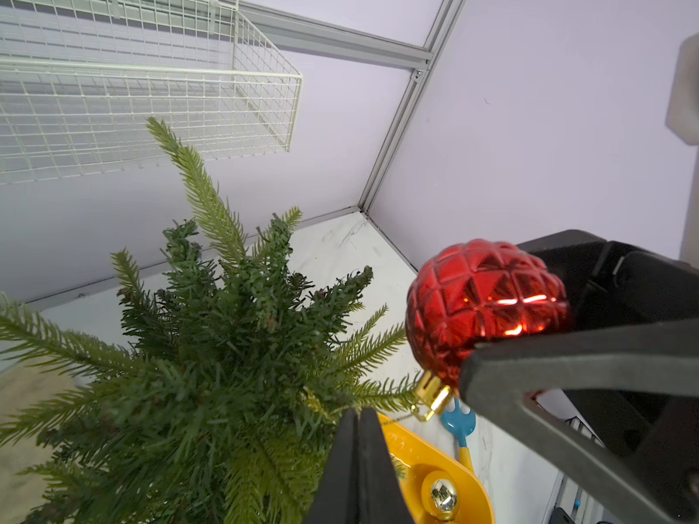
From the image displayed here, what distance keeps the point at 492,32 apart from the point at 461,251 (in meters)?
0.657

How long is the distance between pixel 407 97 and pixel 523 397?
73.6 centimetres

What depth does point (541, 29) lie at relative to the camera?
49.7 centimetres

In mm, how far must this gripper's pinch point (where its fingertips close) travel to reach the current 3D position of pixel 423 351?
30

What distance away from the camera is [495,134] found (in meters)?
0.598

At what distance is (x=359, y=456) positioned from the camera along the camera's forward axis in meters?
0.074

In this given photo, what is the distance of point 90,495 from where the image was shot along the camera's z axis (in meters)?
0.136

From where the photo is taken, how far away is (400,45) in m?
0.564

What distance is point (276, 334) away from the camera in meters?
0.161

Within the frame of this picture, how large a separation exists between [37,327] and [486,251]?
0.231m

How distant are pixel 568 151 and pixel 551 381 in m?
0.599

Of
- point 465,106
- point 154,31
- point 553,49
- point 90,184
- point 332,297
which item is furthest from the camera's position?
point 465,106

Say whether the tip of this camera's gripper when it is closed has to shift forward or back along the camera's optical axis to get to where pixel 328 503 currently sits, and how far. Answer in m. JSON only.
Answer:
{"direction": "back", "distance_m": 0.034}

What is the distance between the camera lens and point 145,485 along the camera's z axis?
0.476 ft

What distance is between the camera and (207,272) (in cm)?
19.7

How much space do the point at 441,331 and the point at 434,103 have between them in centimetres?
70.8

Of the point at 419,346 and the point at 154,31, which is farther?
the point at 154,31

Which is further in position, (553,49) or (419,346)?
(553,49)

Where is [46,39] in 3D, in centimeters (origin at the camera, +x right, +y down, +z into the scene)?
(-28.0, -19.5, 28.4)

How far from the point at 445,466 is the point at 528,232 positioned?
44.7 cm

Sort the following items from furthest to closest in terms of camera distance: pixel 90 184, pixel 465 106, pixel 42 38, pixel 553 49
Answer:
pixel 465 106 → pixel 553 49 → pixel 90 184 → pixel 42 38

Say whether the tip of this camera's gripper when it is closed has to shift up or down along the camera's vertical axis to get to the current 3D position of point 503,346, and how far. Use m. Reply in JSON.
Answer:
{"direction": "up", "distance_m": 0.027}

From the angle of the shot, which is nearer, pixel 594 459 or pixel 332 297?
pixel 594 459

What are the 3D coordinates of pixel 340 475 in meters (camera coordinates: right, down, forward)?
(-0.002, 0.046, 0.068)

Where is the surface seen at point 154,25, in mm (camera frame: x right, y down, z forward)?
(-206, -237, 321)

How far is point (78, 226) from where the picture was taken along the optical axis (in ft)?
1.440

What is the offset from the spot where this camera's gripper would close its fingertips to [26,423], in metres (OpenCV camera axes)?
(-0.165, 0.026, 0.059)
